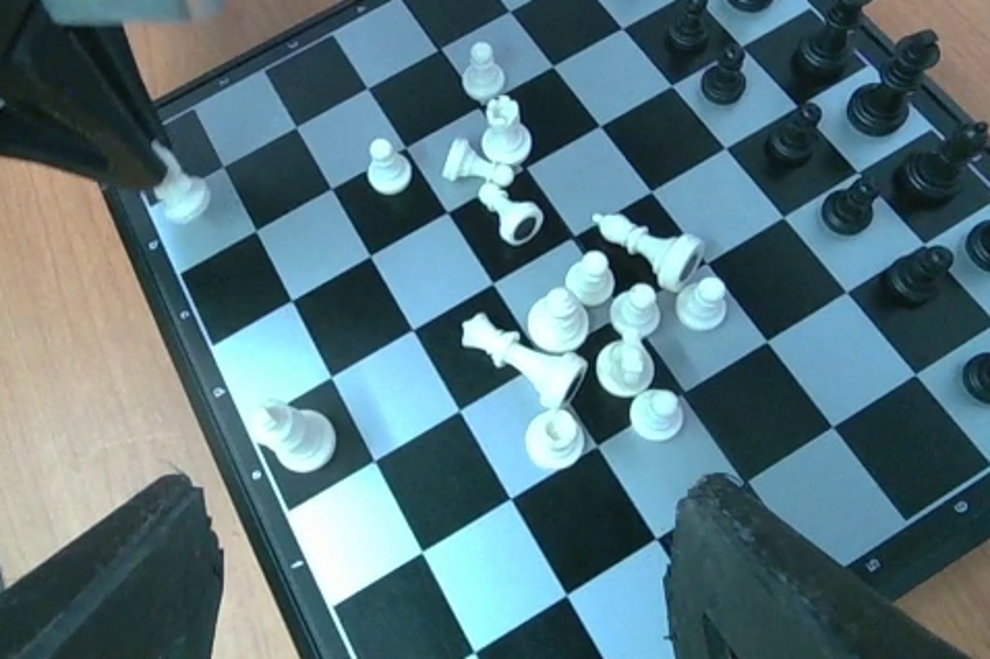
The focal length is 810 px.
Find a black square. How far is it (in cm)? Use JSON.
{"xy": [901, 438], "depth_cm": 24.3}
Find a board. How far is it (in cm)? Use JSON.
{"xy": [460, 585], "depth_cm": 24.3}
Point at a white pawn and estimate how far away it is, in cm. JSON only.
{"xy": [506, 139], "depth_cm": 28.7}
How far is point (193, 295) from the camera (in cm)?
29.1
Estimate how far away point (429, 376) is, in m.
0.268
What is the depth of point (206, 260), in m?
0.296
